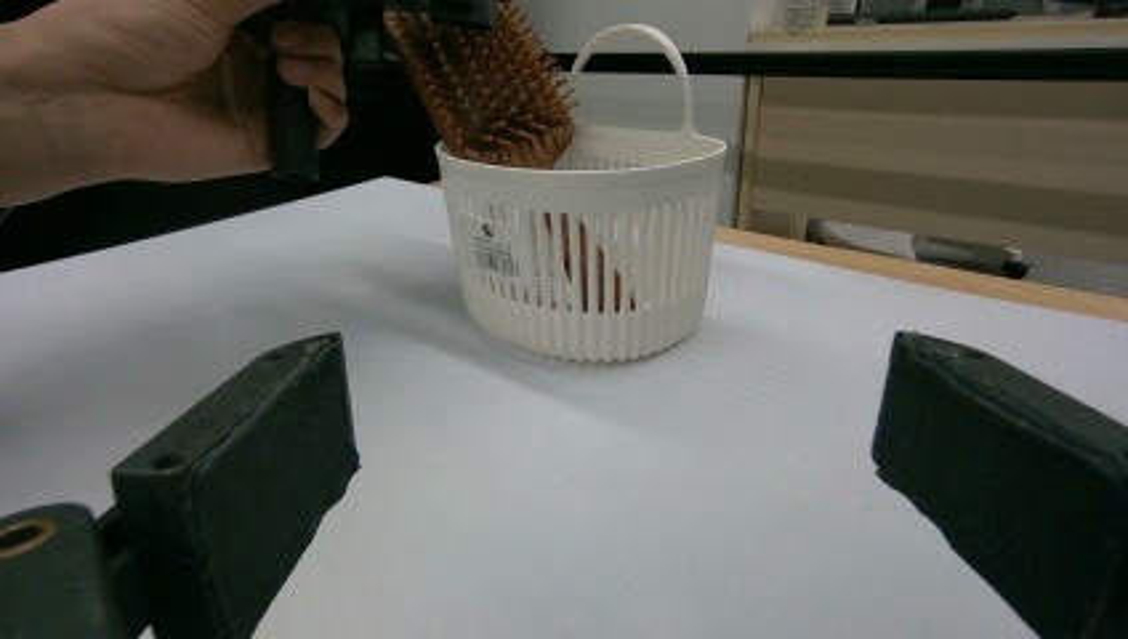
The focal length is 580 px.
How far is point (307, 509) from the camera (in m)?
0.079
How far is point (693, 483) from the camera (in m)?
0.221
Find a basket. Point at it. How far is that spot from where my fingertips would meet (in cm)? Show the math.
Where the fingertips would meet: at (608, 352), depth ≈ 11.2 cm
Basket: at (581, 235), depth ≈ 26.6 cm
Forward = object depth − fingertip depth = 26.6 − 11.2 = 15.4 cm
Right of the fingertips ≈ 0.0 cm
Down from the fingertips ≈ -4.5 cm
Distance = √(forward² + right² + down²) = √(15.4² + 0.0² + (-4.5)²) = 16.0 cm
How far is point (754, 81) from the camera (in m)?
1.359
